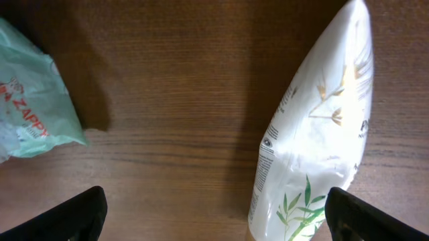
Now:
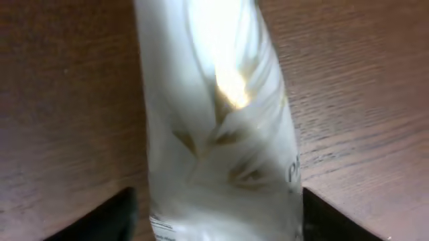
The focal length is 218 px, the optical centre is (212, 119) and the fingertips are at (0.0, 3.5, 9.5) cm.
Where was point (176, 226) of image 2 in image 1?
[281, 143]
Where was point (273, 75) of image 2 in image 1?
[369, 72]
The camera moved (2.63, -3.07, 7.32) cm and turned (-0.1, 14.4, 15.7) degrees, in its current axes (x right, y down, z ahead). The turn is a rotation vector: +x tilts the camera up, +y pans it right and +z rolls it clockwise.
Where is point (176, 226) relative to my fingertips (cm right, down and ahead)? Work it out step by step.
In image 1: (281, 143)
Lens distortion: small
With the camera's turn undone = (281, 143) rotated by (0.1, -14.4, -15.7) degrees = (228, 130)
Parallax in y = 130 - 226 = -96 px
Pixels from centre = 130 - 119 = 11 px
Depth = (focal length * move down - pixels from centre * move ahead) / parallax = (218 * (-3.07) - 11 * 7.32) / (-96) = (-669.26 - 80.52) / (-96) = -749.78 / (-96) = 7.8 cm
Right of the camera = (x - centre x) * depth / focal length = (176 - 212) * 7.8 / 218 = -1.3 cm
Down from the camera = (y - centre y) * depth / focal length = (226 - 119) * 7.8 / 218 = 3.8 cm
Offset = (right, down, depth) - fingertips = (-1.3, 3.8, 7.8) - (0.0, 3.5, 9.5) = (-1.3, 0.3, -1.7) cm
Would closing now pinch that exact spot? yes
